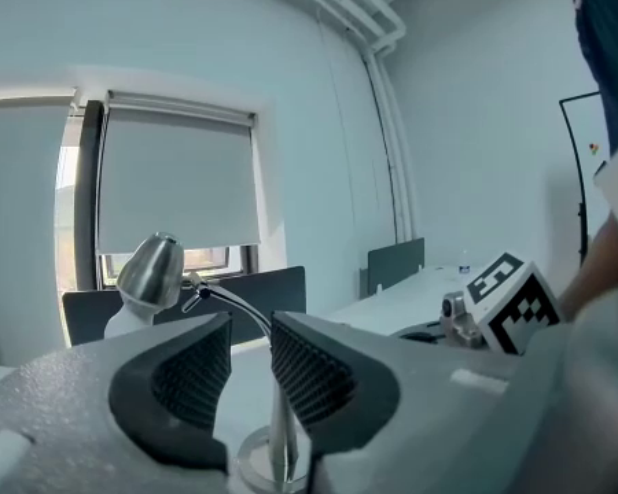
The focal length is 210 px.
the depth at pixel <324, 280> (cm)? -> I'd say 104.6 cm.
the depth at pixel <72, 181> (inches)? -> It's 17.4 in away.
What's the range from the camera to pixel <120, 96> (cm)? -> Roughly 48.1 cm.
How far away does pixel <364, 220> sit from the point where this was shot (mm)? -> About 1294 mm from the camera.
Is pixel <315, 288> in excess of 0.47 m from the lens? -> Yes
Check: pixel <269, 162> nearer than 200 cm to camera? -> Yes
